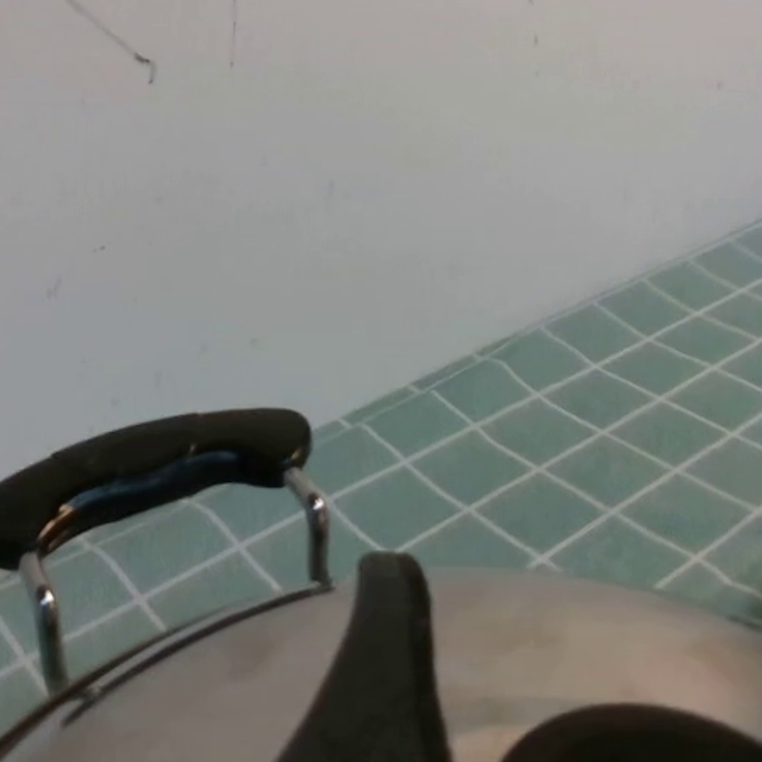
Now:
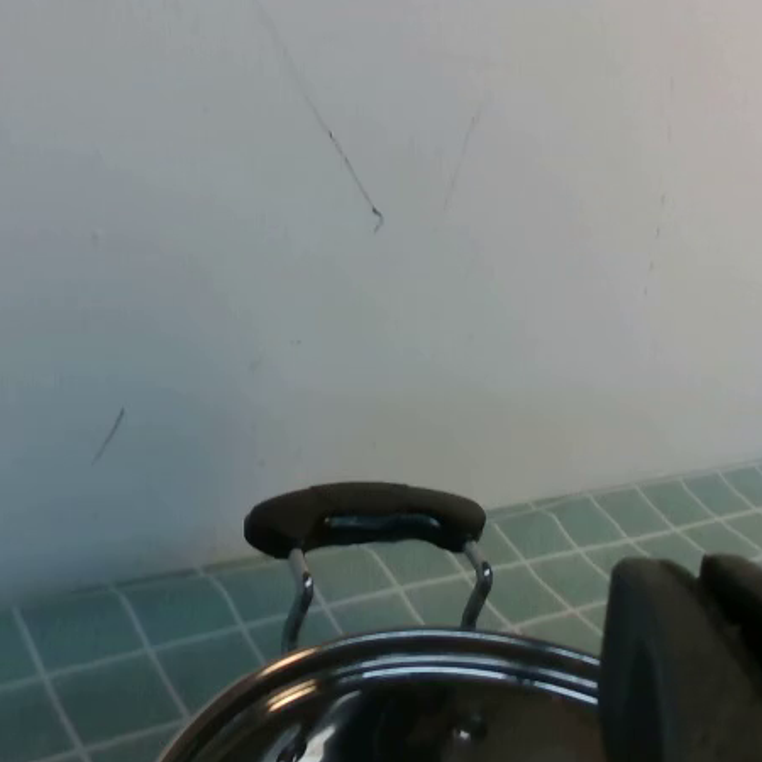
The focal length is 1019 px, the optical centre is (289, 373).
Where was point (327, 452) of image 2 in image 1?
[194, 368]
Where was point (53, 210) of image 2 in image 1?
out of view
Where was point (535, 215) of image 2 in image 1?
[356, 18]
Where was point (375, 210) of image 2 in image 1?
[140, 58]
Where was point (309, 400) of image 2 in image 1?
[147, 314]
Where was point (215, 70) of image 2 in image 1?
out of view
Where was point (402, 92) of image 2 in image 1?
out of view
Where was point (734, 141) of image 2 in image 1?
out of view
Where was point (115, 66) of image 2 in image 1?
out of view
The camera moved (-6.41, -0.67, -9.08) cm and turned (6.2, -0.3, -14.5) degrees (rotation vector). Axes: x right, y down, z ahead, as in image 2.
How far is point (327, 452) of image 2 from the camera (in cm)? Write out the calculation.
Match in image 1: (194, 368)
Lens distortion: small
With the camera's turn undone = (194, 368) rotated by (-6.2, 0.3, 14.5) degrees = (189, 454)
Parallax in x = 189 - 327 = -138 px
Pixels from centre = 189 - 289 = -100 px
Depth = (focal length × move right - pixels from centre × move ahead) / parallax = (1019 × (-6.41) - (-100) × (-9.08)) / (-138) = (-6531.79 - 908) / (-138) = -7439.79 / (-138) = 53.9 cm
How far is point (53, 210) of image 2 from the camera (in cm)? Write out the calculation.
Match in image 1: out of view, so can't triangulate
Estimated depth ≈ 40.0 cm
